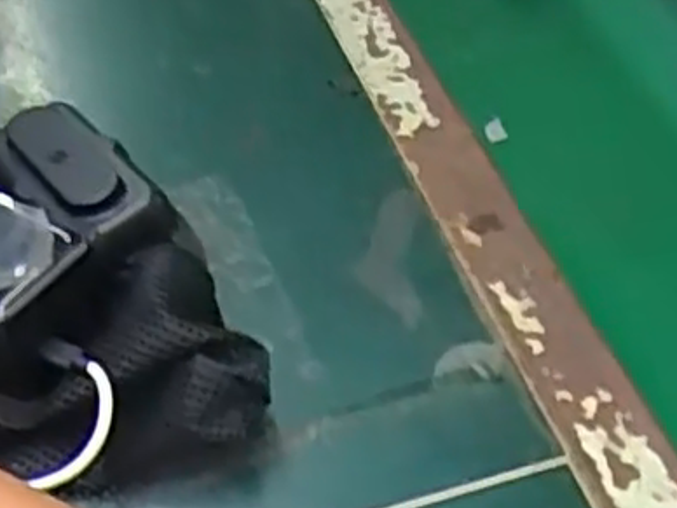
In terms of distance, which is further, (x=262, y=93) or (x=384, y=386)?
(x=262, y=93)

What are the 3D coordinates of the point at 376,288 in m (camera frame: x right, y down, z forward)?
(0.016, 0.015, 0.478)

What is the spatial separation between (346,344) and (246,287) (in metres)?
0.052

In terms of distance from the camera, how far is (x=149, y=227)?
44.5 centimetres

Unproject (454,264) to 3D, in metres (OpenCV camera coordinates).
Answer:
(0.051, 0.005, 0.490)

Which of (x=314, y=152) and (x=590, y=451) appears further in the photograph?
(x=314, y=152)

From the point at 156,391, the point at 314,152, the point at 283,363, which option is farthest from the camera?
the point at 314,152

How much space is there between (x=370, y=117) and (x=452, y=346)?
0.464ft

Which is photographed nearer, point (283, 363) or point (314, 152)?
point (283, 363)

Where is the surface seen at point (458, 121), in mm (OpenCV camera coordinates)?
(60, -67, 559)

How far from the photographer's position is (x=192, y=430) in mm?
406

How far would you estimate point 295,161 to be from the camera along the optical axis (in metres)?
0.524

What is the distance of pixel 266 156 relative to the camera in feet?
1.724

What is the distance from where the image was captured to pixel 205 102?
553 mm

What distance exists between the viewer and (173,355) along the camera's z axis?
406mm

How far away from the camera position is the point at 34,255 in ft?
1.336

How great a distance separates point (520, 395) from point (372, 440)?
0.063 metres

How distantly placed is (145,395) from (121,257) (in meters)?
0.060

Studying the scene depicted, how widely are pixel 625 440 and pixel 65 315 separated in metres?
0.221

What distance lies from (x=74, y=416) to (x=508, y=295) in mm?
194

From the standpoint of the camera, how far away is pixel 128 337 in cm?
40.9

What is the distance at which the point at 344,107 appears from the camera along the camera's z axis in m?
0.552

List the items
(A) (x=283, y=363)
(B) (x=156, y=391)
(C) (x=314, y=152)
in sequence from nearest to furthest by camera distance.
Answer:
(B) (x=156, y=391), (A) (x=283, y=363), (C) (x=314, y=152)
